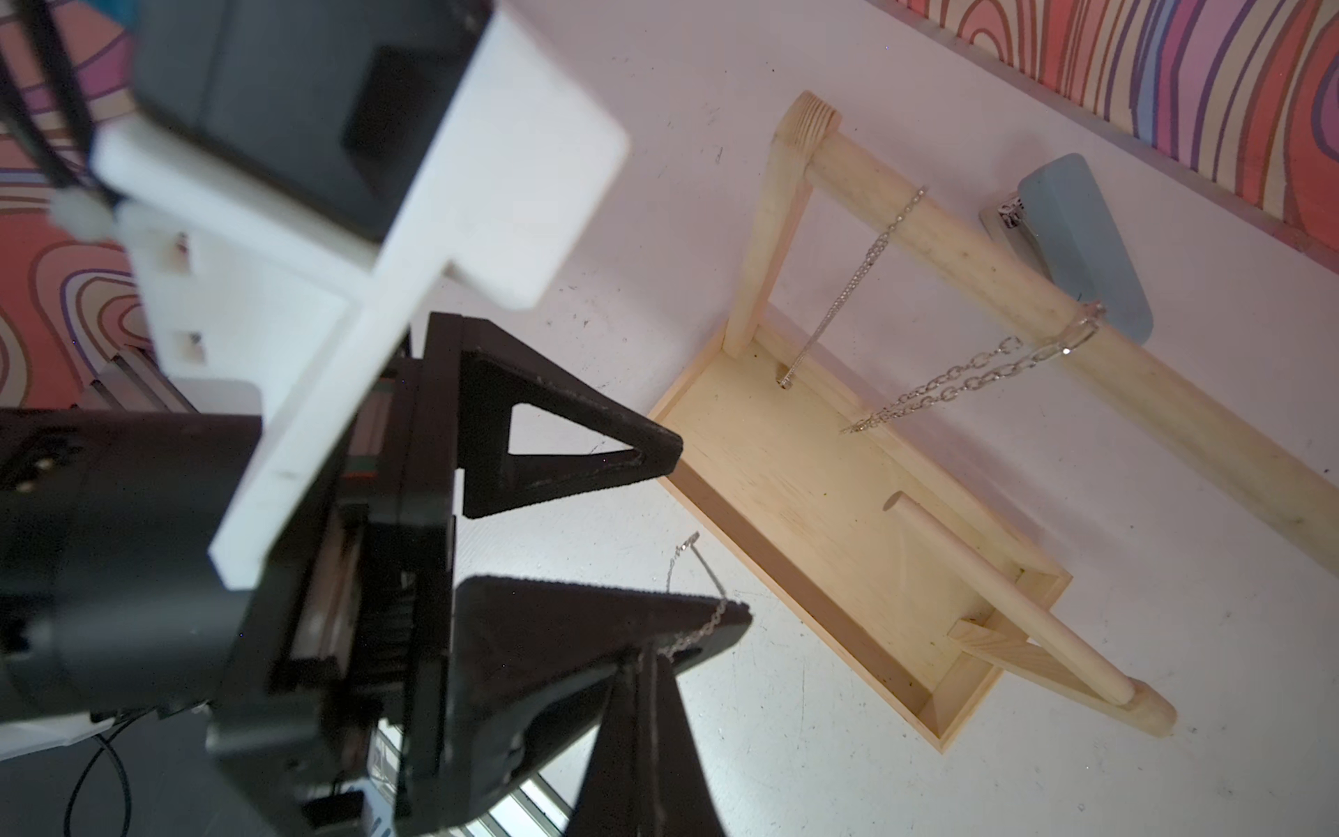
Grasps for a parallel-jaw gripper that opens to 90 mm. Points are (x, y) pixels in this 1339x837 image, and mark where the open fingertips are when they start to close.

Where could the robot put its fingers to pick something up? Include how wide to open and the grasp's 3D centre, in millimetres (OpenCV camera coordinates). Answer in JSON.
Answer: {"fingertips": [[942, 609], [1021, 573]], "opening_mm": 48, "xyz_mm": [191, 92, 266]}

